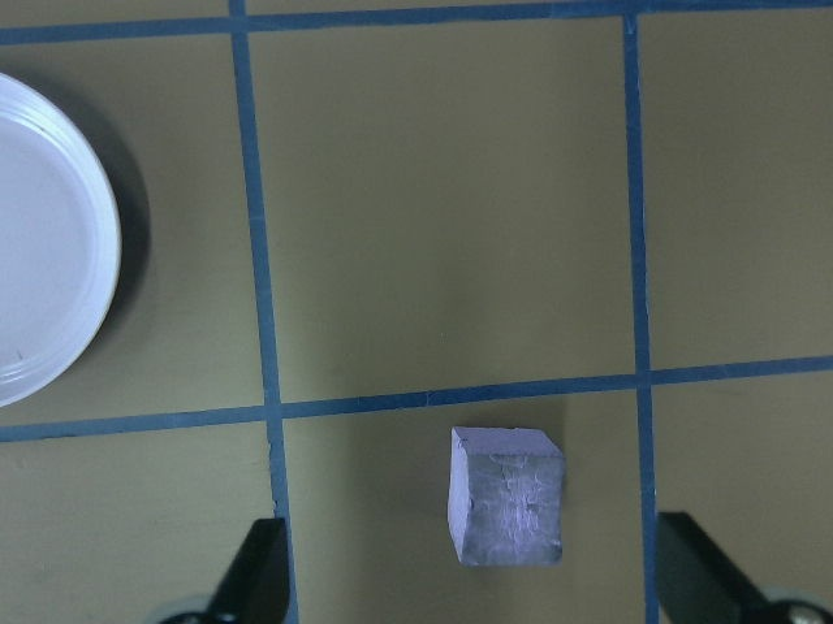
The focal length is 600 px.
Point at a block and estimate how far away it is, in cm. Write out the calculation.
Pixel: (508, 471)
Endpoints: (503, 564), (508, 429)
Apparent span = √((508 - 503)² + (564 - 429)²) = 135 px
Actual span ≈ 7.8 cm
Distance = focal length · actual span / apparent span = 600 · 7.8 / 135 = 34.7 cm
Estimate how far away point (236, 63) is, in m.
0.363
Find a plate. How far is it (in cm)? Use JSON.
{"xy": [59, 215], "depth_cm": 35.9}
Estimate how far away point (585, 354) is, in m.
0.388
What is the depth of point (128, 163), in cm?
36.3
